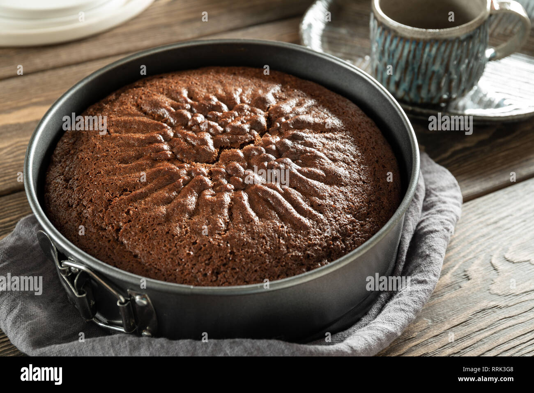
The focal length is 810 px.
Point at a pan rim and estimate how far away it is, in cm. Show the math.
Pixel: (215, 290)
Opposite edges: (26, 190), (418, 174)
Size in pixels = √((418 - 26)² + (190 - 174)²) = 392 px
Physical size ≈ 22.2 cm
Depth = focal length · physical size / size in pixels = 810 · 22.2 / 392 = 45.9 cm
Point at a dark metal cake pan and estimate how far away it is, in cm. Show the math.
Pixel: (227, 304)
Opposite edges: (40, 237), (414, 189)
Size in pixels = √((414 - 40)² + (237 - 189)²) = 377 px
Physical size ≈ 22.2 cm
Depth = focal length · physical size / size in pixels = 810 · 22.2 / 377 = 47.7 cm
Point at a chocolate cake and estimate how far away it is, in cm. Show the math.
Pixel: (223, 176)
Opposite edges: (47, 184), (397, 171)
Size in pixels = √((397 - 47)² + (184 - 171)²) = 350 px
Physical size ≈ 22.1 cm
Depth = focal length · physical size / size in pixels = 810 · 22.1 / 350 = 51.1 cm
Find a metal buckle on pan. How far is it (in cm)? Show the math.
Pixel: (86, 301)
Opposite edges: (37, 234), (154, 333)
Size in pixels = √((154 - 37)² + (333 - 234)²) = 153 px
Physical size ≈ 8.9 cm
Depth = focal length · physical size / size in pixels = 810 · 8.9 / 153 = 47.1 cm
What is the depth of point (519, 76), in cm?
69.4
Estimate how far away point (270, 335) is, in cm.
47.1
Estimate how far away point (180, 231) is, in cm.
48.3
